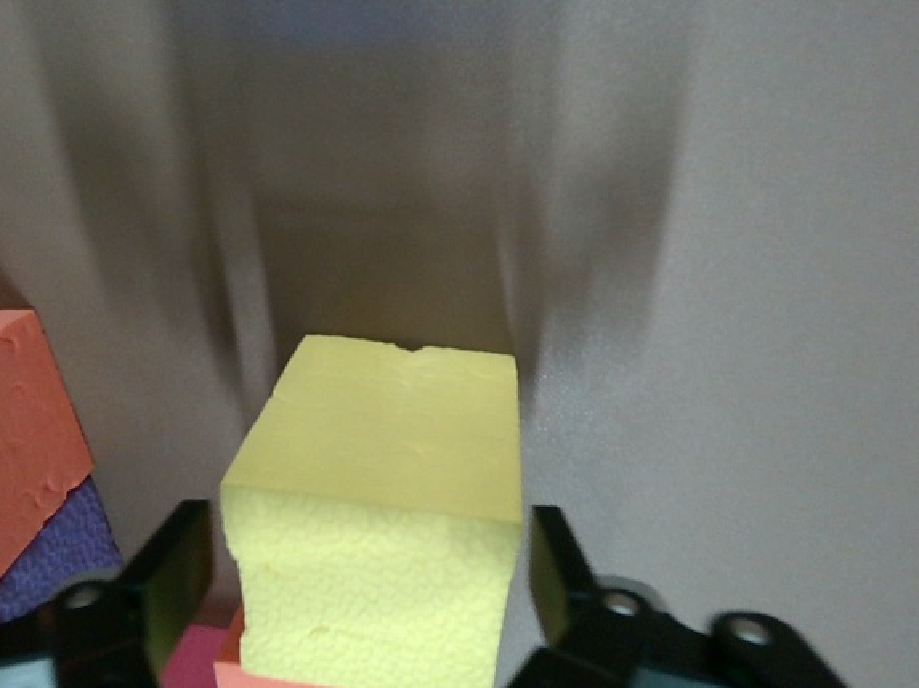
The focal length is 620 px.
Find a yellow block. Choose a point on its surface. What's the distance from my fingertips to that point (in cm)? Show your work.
Where the fingertips would meet: pixel (371, 545), depth ≈ 16.4 cm
Yellow block: pixel (376, 510), depth ≈ 11.5 cm
Ahead = object depth - fingertip depth = 11.5 - 16.4 = -4.9 cm
Right of the fingertips ≈ 0.4 cm
Down from the fingertips ≈ -2.5 cm
Total distance = √(ahead² + right² + down²) = √((-4.9)² + 0.4² + (-2.5)²) = 5.5 cm
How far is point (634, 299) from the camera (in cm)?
15.8
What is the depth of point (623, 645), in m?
0.098
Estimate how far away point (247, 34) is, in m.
0.141
